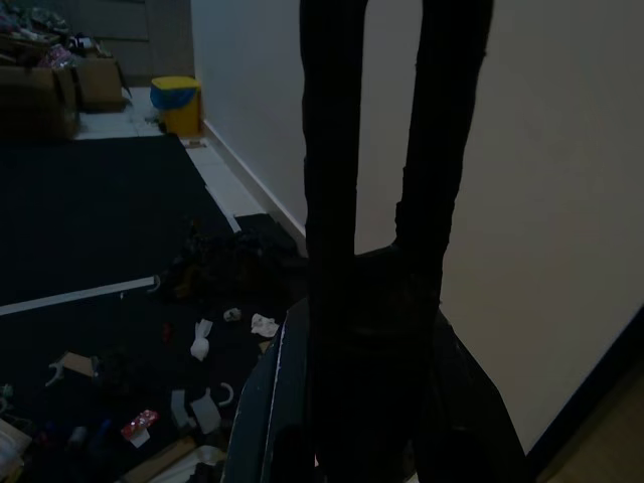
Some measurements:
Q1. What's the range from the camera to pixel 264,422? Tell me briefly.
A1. About 2.5 inches.

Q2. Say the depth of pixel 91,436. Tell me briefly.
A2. 31.2 inches from the camera.

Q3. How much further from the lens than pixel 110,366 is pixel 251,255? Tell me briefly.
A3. About 10.1 inches.

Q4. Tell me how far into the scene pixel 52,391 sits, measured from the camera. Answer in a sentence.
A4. Pixel 52,391 sits about 34.3 inches away.

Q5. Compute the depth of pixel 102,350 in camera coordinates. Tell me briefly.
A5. 38.2 inches, roughly.

